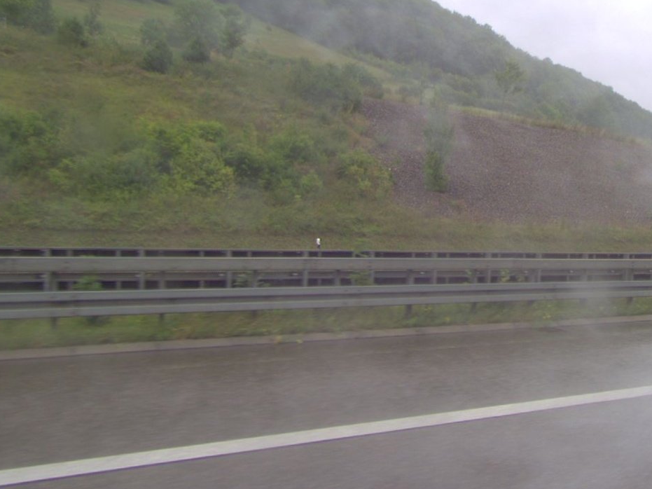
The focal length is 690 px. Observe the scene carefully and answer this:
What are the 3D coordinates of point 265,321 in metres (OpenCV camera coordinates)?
(-0.85, 1.09, 10.35)

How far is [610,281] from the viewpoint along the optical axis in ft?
42.8

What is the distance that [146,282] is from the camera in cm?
1151

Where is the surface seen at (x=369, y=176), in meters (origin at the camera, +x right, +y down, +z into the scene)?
(2.71, -3.90, 41.52)

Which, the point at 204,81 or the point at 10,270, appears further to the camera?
the point at 204,81

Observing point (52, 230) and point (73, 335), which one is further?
point (52, 230)

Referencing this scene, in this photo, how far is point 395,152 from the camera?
4855 cm

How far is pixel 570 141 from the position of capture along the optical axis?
63.5 metres

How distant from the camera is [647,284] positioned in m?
13.4

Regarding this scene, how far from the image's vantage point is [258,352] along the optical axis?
10.2 metres

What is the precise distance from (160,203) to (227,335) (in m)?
24.3

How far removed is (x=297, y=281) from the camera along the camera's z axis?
41.8 feet

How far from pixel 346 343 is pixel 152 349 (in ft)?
9.46

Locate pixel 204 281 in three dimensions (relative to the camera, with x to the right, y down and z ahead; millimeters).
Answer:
(-1962, 586, 11776)

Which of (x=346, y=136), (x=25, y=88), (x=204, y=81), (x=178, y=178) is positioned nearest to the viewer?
(x=178, y=178)

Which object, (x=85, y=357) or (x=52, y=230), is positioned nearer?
(x=85, y=357)

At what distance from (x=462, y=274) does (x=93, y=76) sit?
128 feet

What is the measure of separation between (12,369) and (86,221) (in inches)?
906

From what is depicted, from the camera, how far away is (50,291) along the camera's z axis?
920 centimetres

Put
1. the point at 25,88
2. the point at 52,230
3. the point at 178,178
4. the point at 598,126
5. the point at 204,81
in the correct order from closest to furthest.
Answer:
the point at 52,230 → the point at 178,178 → the point at 25,88 → the point at 204,81 → the point at 598,126

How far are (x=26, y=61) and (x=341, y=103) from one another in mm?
21300

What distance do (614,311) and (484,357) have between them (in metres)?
3.18

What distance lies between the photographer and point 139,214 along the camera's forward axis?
32386 mm
